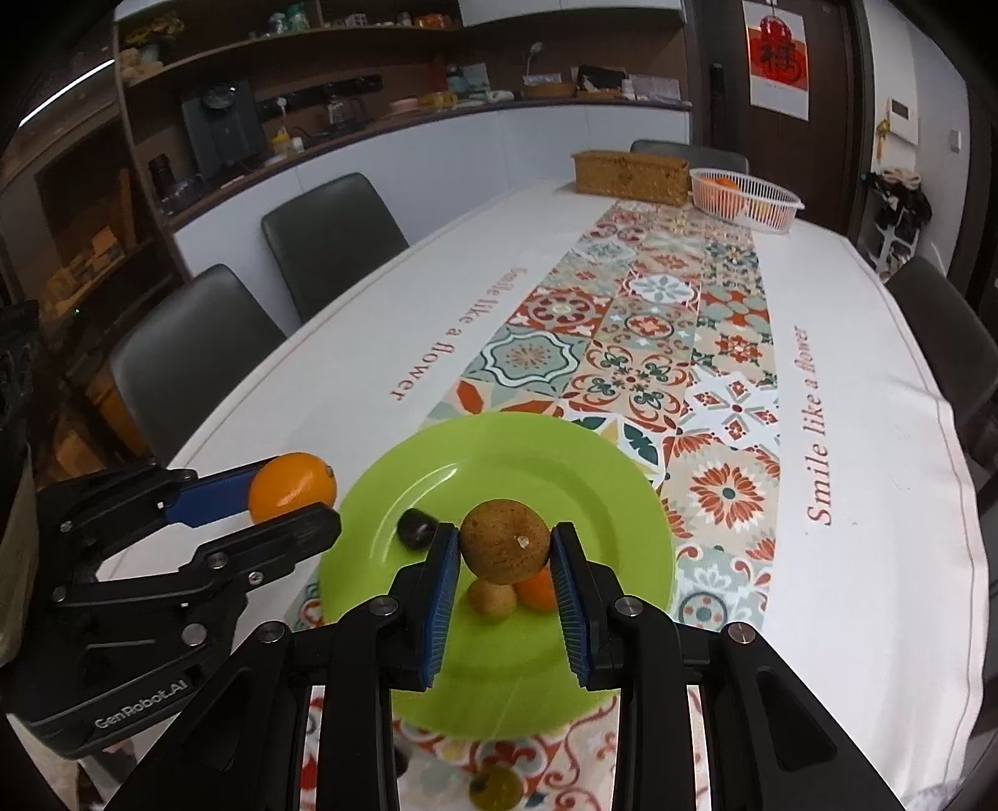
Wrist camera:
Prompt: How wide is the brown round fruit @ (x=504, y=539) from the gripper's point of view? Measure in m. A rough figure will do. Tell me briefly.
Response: About 0.03 m across.

